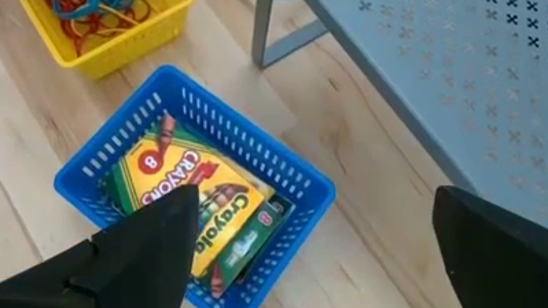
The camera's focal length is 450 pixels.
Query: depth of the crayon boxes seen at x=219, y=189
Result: 317 mm
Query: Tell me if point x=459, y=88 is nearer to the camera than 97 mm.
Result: no
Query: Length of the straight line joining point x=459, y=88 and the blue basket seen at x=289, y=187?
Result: 150 mm
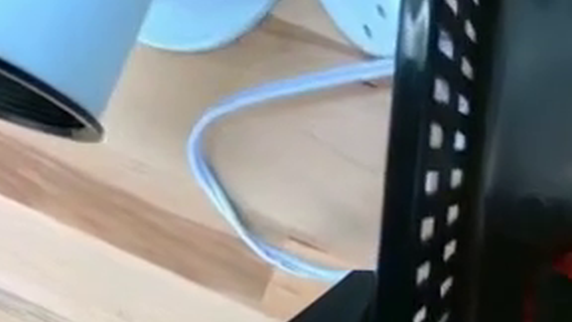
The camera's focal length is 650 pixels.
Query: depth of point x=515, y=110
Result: 139 mm
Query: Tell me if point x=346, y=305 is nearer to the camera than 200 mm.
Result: yes
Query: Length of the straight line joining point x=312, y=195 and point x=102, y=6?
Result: 146 mm
